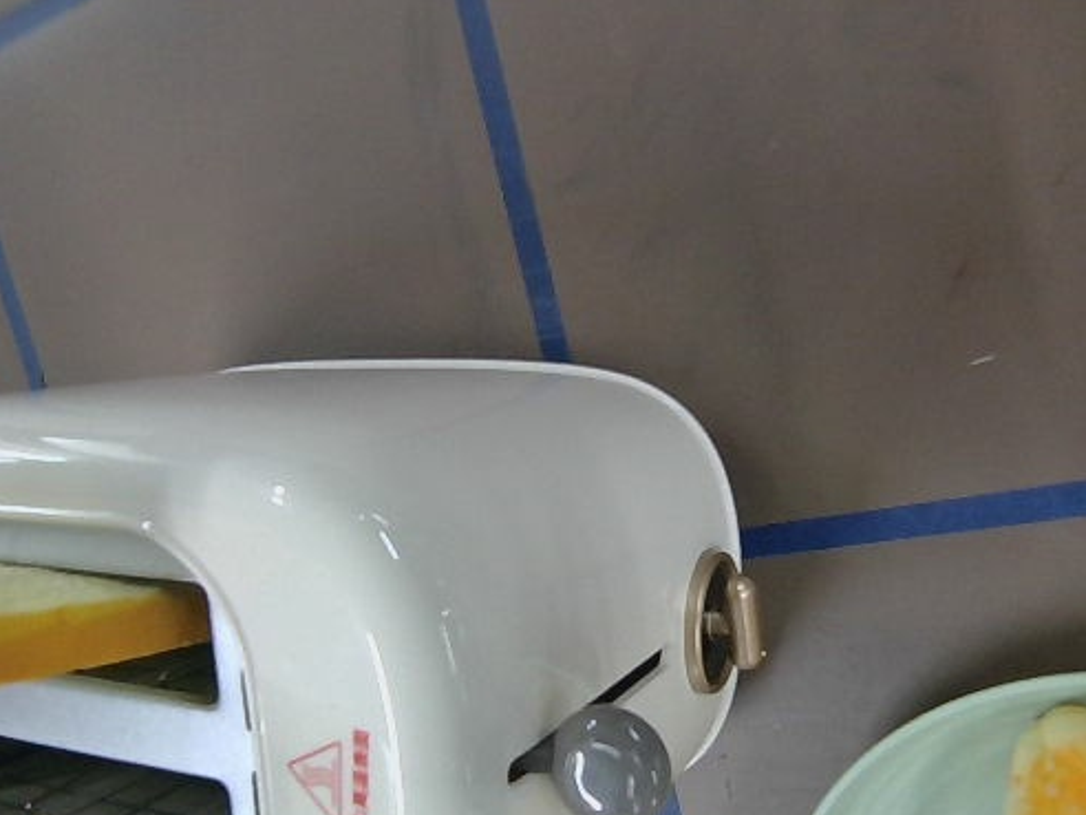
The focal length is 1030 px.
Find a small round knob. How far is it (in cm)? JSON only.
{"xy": [612, 776], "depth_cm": 18.8}
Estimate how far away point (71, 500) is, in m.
0.20
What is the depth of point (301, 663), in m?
0.19
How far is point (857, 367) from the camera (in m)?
0.29
